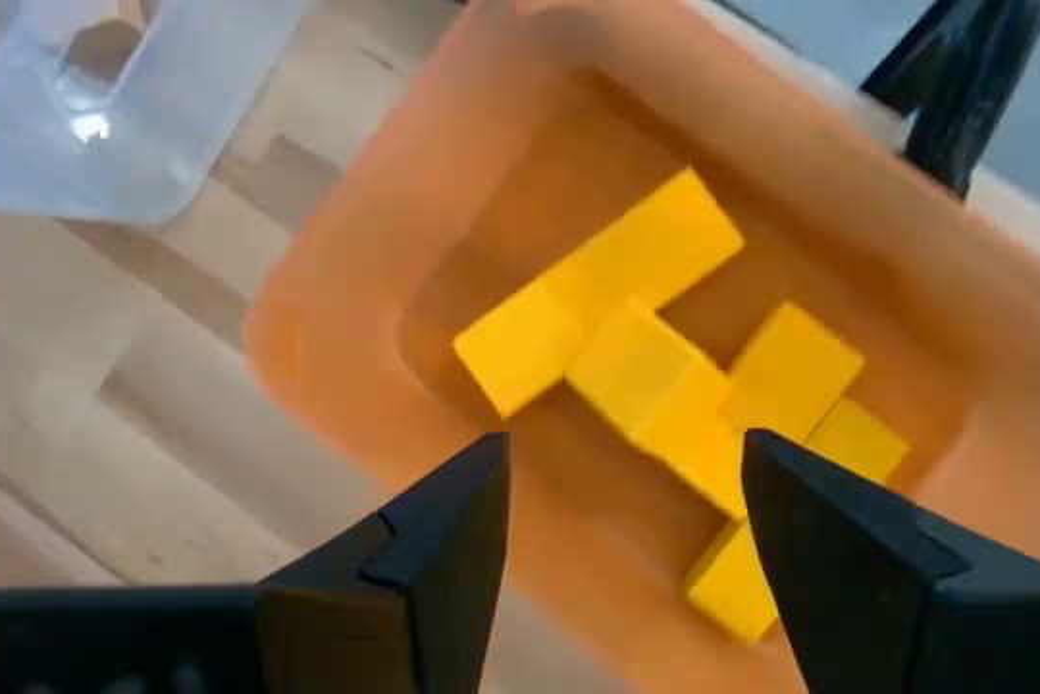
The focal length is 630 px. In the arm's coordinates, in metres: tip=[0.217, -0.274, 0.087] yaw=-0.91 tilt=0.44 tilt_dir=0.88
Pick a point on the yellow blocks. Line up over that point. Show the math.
Yellow blocks: pixel (659, 367)
Where the gripper would land: (635, 429)
Gap right in the picture ≈ 0.007 m
Gap up in the picture ≈ 0.017 m
Picture right, in the arm's axes = (cos(yaw), sin(yaw)) = (cos(-0.91), sin(-0.91)) = (0.614, -0.790)
Picture up, in the arm's axes = (-sin(yaw), cos(yaw)) = (0.790, 0.614)
Move = gap right * picture right + gap up * picture up = 0.007 * (0.614, -0.790) + 0.017 * (0.790, 0.614) = (0.018, 0.005) m
Goal = tip + move = (0.217, -0.274) + (0.018, 0.005) = (0.235, -0.269) m
Length of the move = sqrt(0.018^2 + 0.005^2) = 0.019 m
Already lined up (within 0.02 m)? 0.019 < 0.02, so yes
